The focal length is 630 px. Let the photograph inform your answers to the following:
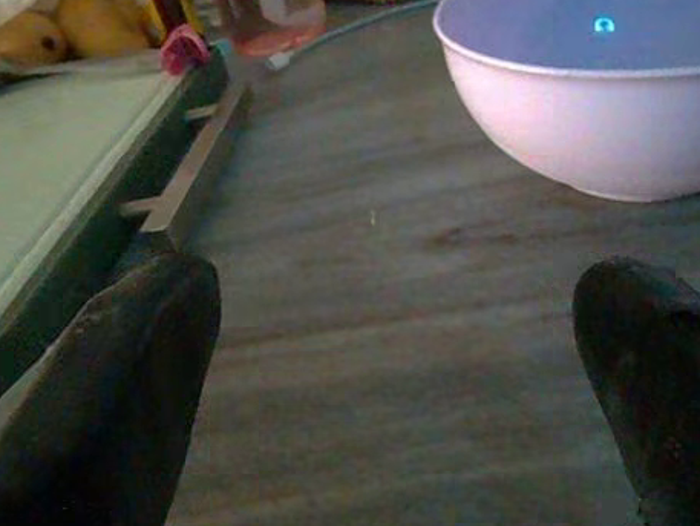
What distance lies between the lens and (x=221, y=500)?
15.1 centimetres

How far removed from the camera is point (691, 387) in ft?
0.230

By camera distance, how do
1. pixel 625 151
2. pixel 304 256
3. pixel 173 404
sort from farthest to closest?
pixel 304 256
pixel 625 151
pixel 173 404

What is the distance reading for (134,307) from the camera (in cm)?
7.5

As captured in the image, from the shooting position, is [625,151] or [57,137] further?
[57,137]

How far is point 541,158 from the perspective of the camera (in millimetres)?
203

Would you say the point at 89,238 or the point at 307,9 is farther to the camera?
the point at 307,9

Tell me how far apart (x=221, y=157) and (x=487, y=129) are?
0.424ft

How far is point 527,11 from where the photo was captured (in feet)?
0.815

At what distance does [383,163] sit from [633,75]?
120 millimetres

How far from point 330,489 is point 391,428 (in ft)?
0.070

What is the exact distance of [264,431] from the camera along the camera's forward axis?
0.163 meters

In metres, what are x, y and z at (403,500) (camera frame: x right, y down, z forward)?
(0.012, 0.054, 0.141)

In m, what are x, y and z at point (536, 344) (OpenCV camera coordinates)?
(0.050, 0.022, 0.168)

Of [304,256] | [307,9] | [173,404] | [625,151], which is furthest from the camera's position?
[307,9]

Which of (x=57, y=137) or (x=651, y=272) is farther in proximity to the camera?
(x=57, y=137)

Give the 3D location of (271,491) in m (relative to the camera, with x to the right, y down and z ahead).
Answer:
(-0.019, 0.054, 0.150)

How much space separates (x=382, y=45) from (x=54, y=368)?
333mm

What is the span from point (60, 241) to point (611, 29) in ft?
0.755

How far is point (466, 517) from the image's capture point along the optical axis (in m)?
0.135

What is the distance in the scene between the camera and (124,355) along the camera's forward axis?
6.7cm

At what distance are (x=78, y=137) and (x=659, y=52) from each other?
0.861 ft

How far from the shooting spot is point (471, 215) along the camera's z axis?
21.7cm
